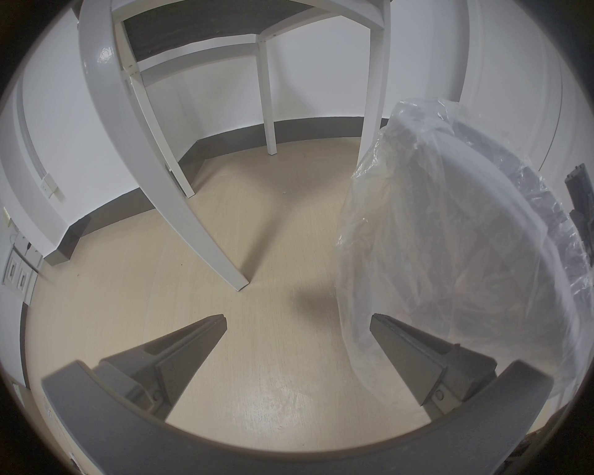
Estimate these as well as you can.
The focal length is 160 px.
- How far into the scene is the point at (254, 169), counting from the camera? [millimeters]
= 498
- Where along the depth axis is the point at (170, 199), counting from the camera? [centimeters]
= 11.0
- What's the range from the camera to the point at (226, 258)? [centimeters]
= 19.8
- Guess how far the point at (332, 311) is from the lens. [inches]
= 9.1
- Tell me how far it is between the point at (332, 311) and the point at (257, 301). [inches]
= 4.8
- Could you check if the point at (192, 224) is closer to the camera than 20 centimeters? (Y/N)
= Y
